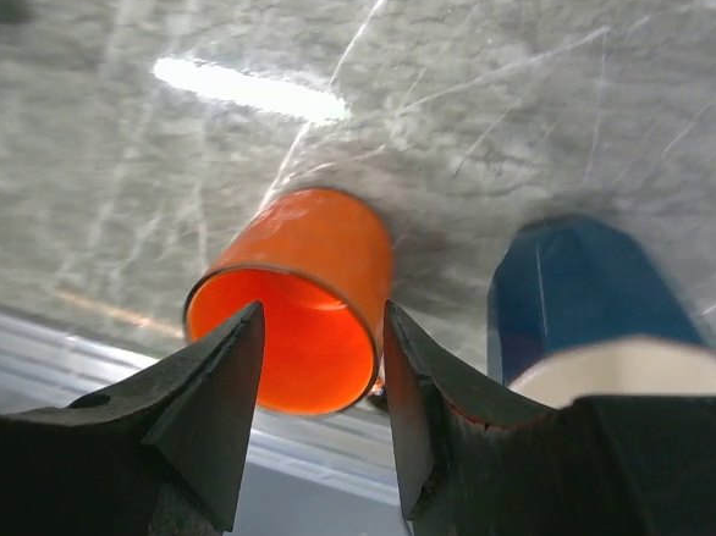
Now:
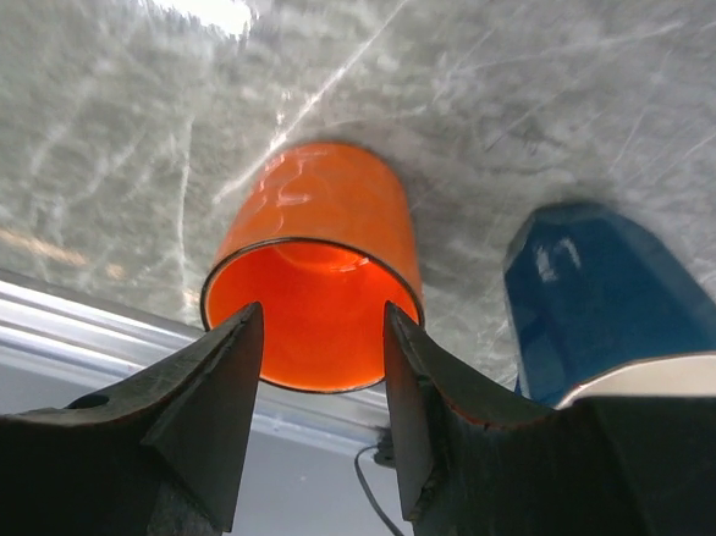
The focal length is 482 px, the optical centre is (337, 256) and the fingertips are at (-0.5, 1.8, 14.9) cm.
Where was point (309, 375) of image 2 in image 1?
[299, 398]
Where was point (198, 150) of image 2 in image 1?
[208, 210]
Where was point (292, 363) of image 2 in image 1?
[282, 387]
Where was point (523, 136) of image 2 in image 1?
[484, 158]
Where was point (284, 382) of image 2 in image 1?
[276, 406]
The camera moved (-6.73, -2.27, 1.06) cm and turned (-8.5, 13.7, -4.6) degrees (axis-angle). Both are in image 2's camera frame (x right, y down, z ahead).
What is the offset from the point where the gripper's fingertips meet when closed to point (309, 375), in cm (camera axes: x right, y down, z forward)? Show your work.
In image 1: (299, 398)
Lens distortion: small
Corrected for the turn = (299, 398) rotated by (8.5, -13.7, 4.6) degrees = (173, 320)
Parallax in x = 173 - 309 = -136 px
Pixels from centre = 173 - 337 = -164 px
Depth = (focal length * move right - pixels from centre * move ahead) / parallax = (482 * (-6.73) - (-164) * 1.06) / (-136) = (-3243.86 - (-173.84)) / (-136) = -3070.02 / (-136) = 22.6 cm
Right of the camera = (x - centre x) * depth / focal length = (309 - 337) * 22.6 / 482 = -1.3 cm
Down from the camera = (y - centre y) * depth / focal length = (375 - 256) * 22.6 / 482 = 5.6 cm
Offset = (right, down, depth) - fingertips = (-1.3, 5.6, 22.6) - (-0.5, 1.8, 14.9) = (-0.8, 3.8, 7.7) cm
Is that point where the fingertips would close? no
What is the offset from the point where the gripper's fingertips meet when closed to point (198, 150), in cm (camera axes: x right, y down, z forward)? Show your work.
In image 1: (208, 210)
Lens distortion: small
Corrected for the turn = (208, 210) rotated by (8.5, -13.7, 4.6) degrees = (75, 111)
Parallax in x = 75 - 198 = -123 px
Pixels from centre = 75 - 337 = -262 px
Depth = (focal length * move right - pixels from centre * move ahead) / parallax = (482 * (-6.73) - (-262) * 1.06) / (-123) = (-3243.86 - (-277.72)) / (-123) = -2966.14 / (-123) = 24.1 cm
Right of the camera = (x - centre x) * depth / focal length = (198 - 337) * 24.1 / 482 = -7.0 cm
Down from the camera = (y - centre y) * depth / focal length = (150 - 256) * 24.1 / 482 = -5.3 cm
Offset = (right, down, depth) - fingertips = (-7.0, -5.3, 24.1) - (-0.5, 1.8, 14.9) = (-6.5, -7.1, 9.2) cm
Is that point where the fingertips would close? no
